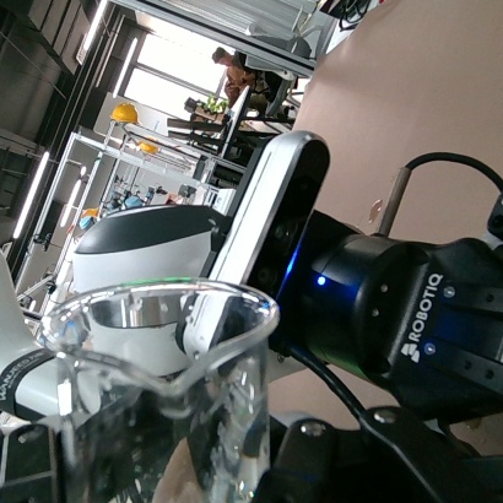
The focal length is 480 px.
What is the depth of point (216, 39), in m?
1.315
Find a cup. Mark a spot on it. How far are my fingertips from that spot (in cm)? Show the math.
Where the fingertips would meet: pixel (184, 383), depth: about 16.4 cm
Cup: pixel (162, 361), depth: about 12.2 cm
Forward = object depth - fingertip depth = 12.2 - 16.4 = -4.2 cm
Right of the fingertips: about -0.3 cm
Down from the fingertips: about -2.1 cm
Total distance = sqrt(forward^2 + right^2 + down^2) = sqrt((-4.2)^2 + (-0.3)^2 + (-2.1)^2) = 4.7 cm
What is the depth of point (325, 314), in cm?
18.8
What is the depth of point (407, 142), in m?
0.605
